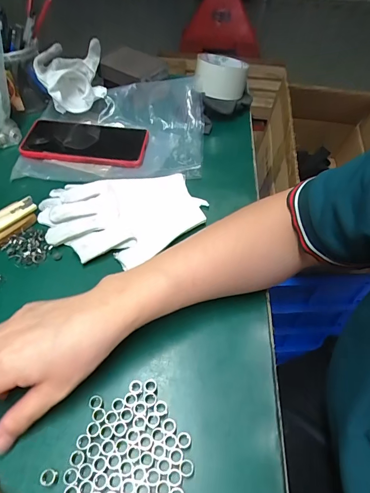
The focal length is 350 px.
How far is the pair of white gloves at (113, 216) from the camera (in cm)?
39.6
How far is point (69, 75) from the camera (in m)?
0.497
